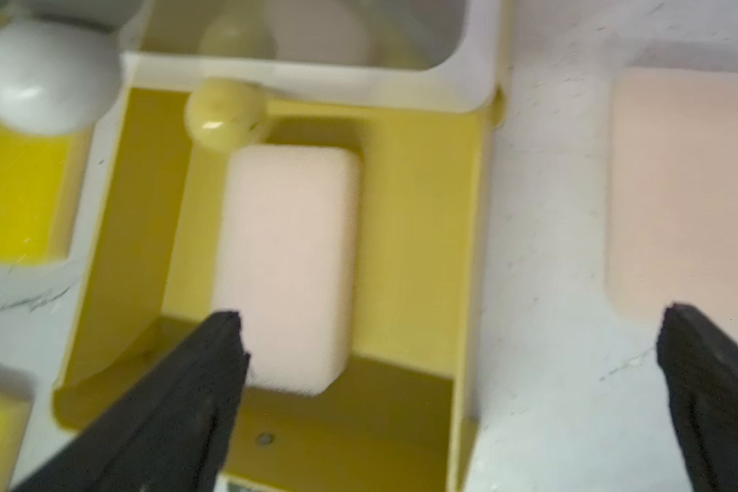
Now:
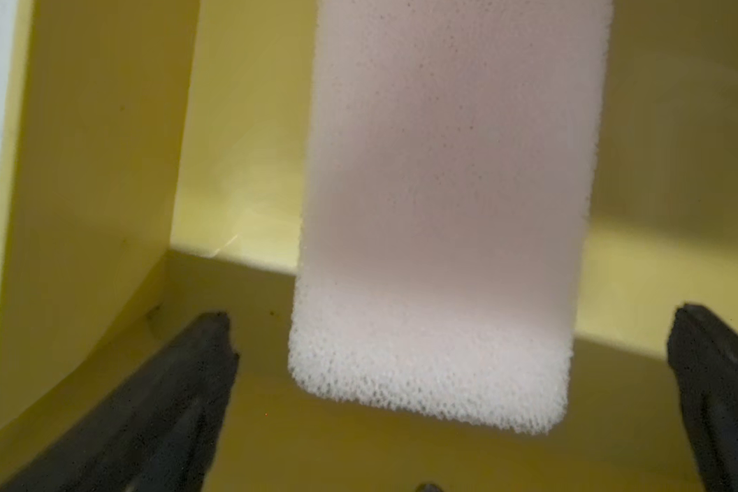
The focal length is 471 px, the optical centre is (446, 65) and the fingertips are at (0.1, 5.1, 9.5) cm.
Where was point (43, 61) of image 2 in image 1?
[110, 214]
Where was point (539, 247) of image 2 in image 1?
[310, 292]
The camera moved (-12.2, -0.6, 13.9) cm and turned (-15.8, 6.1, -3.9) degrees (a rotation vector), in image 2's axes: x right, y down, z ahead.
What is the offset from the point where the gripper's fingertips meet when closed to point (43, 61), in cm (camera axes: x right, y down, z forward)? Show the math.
Match in image 1: (110, 214)
Lens distortion: small
Without the rotation = (110, 214) rotated by (15.8, -6.1, 3.9) degrees = (39, 61)
Parallax in x = 39 - 43 = -4 px, too small to triangulate
Estimated depth ≈ 9.6 cm
Right of the camera = (x - centre x) * depth / focal length = (43 - 446) * 9.6 / 471 = -8.2 cm
Down from the camera = (y - centre y) * depth / focal length = (61 - 65) * 9.6 / 471 = -0.1 cm
Offset = (right, down, depth) - fingertips = (-8.2, -0.1, 9.6) - (0.1, 5.1, 9.5) = (-8.3, -5.2, 0.1) cm
Would closing now pinch that exact spot? no
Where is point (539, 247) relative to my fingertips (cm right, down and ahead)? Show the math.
Match in image 1: (310, 292)
Lens distortion: small
Without the rotation = (310, 292) rotated by (15.8, -6.1, 3.9) degrees = (258, 142)
Parallax in x = 258 - 539 = -281 px
Pixels from centre = 258 - 446 = -188 px
Depth = (focal length * move right - pixels from centre * move ahead) / parallax = (471 * (-12.2) - (-188) * 13.9) / (-281) = (-5746.2 - (-2613.2)) / (-281) = -3133 / (-281) = 11.1 cm
Right of the camera ≈ 2.2 cm
Down from the camera ≈ 4.0 cm
Offset = (right, down, depth) - fingertips = (2.2, 4.0, 11.1) - (0.1, 5.1, 9.5) = (2.1, -1.1, 1.6) cm
Would closing now pinch that exact spot? no
